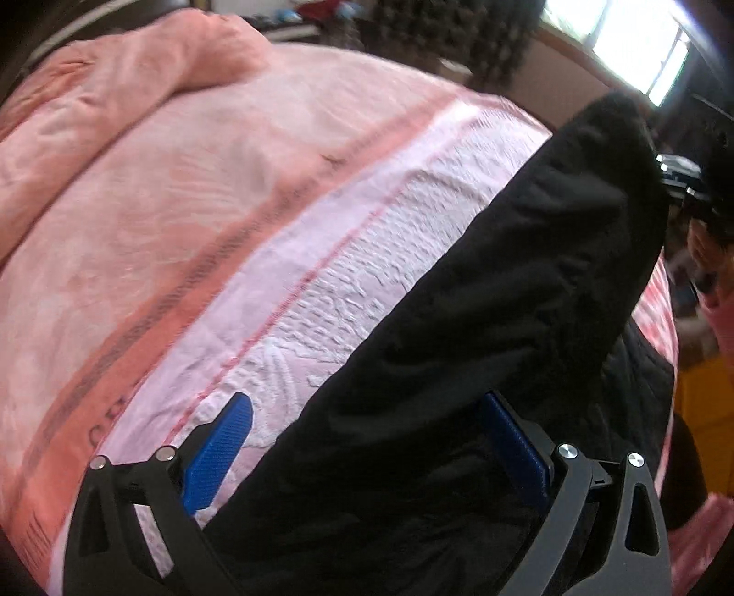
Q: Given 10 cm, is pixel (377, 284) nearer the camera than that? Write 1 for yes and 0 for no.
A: 0
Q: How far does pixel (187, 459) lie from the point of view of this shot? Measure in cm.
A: 6.4 cm
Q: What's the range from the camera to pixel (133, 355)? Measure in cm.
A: 16.7 cm
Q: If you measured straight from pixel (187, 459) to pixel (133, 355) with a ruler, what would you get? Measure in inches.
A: 6.6 in
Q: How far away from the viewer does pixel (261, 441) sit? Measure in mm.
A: 162 mm
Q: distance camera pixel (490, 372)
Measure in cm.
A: 11.2 cm
